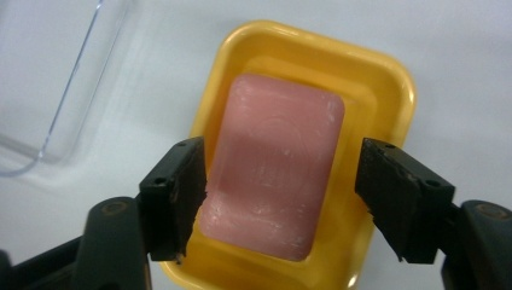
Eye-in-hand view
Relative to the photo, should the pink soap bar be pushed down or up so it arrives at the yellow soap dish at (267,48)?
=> up
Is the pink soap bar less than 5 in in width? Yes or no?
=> yes
